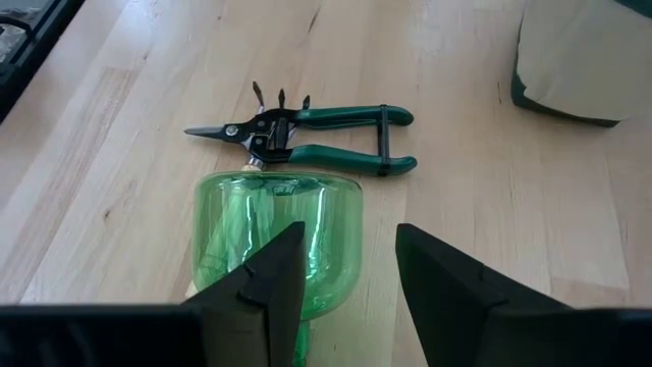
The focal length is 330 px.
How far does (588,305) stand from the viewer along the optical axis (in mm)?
197

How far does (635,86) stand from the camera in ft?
0.678

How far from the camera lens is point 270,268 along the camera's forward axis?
0.074m

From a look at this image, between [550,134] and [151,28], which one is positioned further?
[151,28]

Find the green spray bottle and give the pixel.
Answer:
(277,229)

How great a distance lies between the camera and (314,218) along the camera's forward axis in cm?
13.8

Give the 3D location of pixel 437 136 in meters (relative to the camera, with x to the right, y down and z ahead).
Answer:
(0.083, -0.036, 0.246)

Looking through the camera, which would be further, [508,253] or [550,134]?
[550,134]

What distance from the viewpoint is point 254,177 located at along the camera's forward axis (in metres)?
0.145

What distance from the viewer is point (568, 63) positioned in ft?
0.687

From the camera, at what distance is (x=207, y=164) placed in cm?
24.0

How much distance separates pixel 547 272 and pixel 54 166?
0.348 metres

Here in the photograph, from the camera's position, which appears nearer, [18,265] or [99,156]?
[18,265]

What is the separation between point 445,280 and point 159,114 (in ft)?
0.836

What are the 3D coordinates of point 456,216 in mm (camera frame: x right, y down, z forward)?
(88, 22, 221)

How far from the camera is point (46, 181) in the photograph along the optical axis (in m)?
0.237

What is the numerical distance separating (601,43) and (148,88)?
12.44 inches

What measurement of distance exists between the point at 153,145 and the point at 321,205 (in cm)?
17.1
